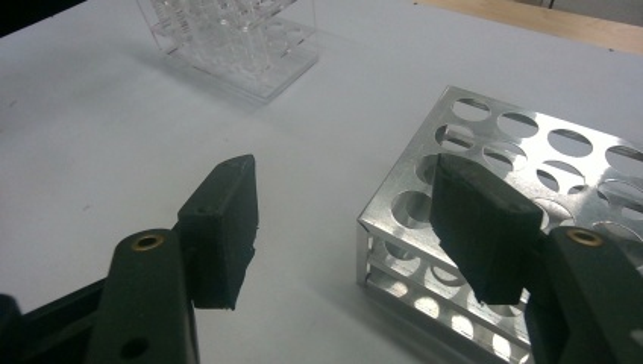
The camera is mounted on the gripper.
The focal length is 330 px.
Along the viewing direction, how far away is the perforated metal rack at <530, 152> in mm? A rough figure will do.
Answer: about 149 millimeters
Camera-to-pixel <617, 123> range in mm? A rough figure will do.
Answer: about 254 millimeters
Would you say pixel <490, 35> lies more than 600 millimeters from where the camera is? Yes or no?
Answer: no
